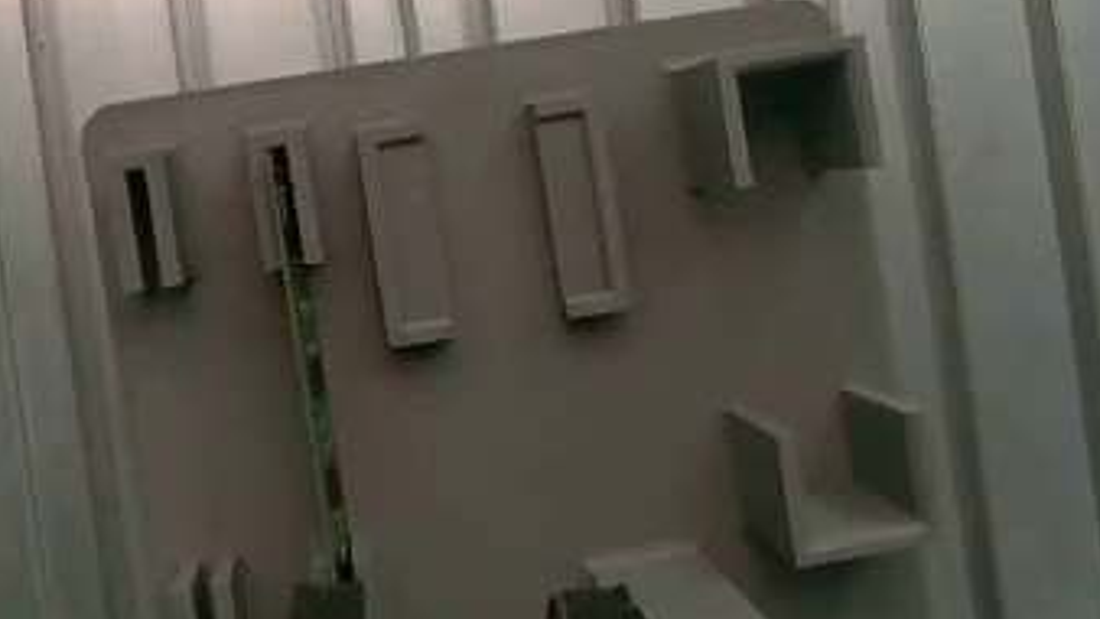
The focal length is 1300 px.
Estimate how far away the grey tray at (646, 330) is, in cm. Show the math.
Real span: about 19.8 cm
Opposite edges: (146, 505), (883, 393)
Span in the image = sqrt((883 - 146)^2 + (505 - 393)^2) = 745 px
Depth = focal length * real span / span in the image = 1300 * 19.8 / 745 = 34.6 cm
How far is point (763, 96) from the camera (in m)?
0.351
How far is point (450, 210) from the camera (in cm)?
34.9
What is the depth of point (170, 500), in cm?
34.6
